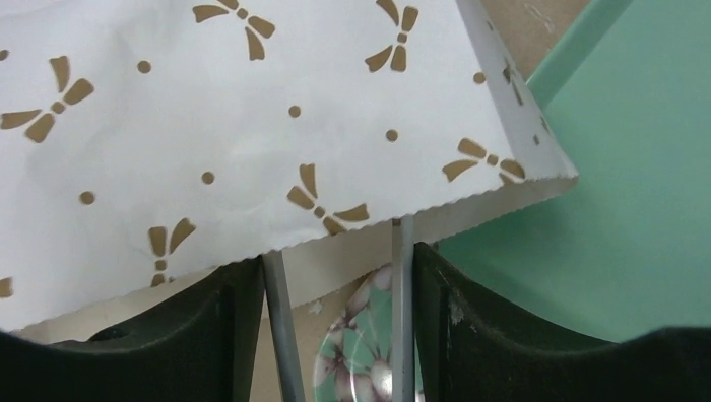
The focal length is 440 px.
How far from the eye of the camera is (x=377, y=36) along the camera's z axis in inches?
4.10

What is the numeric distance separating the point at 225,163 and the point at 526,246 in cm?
13.1

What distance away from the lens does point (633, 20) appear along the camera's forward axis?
0.570 feet

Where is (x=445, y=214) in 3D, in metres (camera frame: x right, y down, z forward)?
(0.034, 0.005, 0.167)

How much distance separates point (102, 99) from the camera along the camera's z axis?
0.098 m

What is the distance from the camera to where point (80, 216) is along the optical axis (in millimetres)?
94

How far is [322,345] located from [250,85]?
0.401ft

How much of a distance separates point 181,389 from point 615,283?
0.163 meters

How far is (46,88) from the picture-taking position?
99 millimetres

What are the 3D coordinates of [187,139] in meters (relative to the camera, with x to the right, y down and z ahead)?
(-0.038, -0.014, 0.098)

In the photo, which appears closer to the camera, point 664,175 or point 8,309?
point 8,309

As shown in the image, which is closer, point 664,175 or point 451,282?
point 451,282

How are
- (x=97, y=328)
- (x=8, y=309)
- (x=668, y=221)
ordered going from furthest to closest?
(x=97, y=328) → (x=668, y=221) → (x=8, y=309)

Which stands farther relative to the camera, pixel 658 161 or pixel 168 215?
pixel 658 161

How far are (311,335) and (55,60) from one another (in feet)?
0.507

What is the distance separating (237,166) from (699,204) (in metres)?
0.167

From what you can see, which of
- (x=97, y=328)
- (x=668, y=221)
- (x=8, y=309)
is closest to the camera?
(x=8, y=309)

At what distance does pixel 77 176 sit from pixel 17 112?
0.022m

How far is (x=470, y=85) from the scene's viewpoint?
10.2 centimetres

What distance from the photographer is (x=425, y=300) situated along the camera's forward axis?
0.388ft

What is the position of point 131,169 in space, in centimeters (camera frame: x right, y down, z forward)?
(-5.0, -0.7, 9.6)

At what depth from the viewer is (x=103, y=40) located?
0.330ft

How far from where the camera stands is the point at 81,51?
100 millimetres
